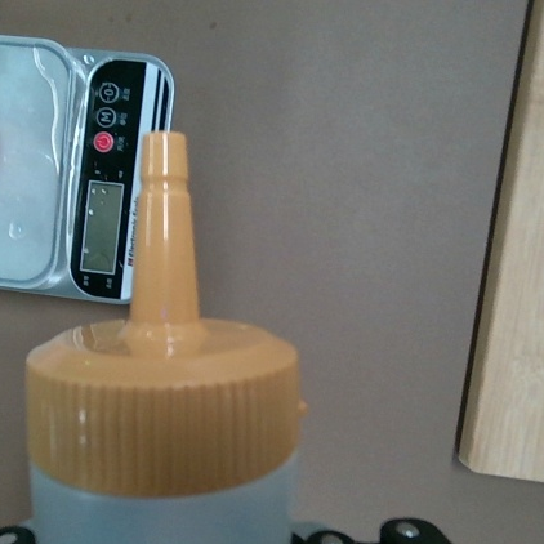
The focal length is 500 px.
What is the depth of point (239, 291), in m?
0.32
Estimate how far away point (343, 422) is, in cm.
31.6
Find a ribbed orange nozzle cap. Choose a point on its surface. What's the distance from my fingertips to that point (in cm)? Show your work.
Where the fingertips would meet: pixel (185, 493), depth ≈ 16.4 cm
Ribbed orange nozzle cap: pixel (165, 402), depth ≈ 7.5 cm
Forward = object depth - fingertip depth = 7.5 - 16.4 = -8.9 cm
Right of the fingertips ≈ 0.3 cm
Down from the fingertips ≈ -4.6 cm
Straight-line distance = √(forward² + right² + down²) = √((-8.9)² + 0.3² + (-4.6)²) = 10.0 cm
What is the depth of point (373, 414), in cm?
31.4
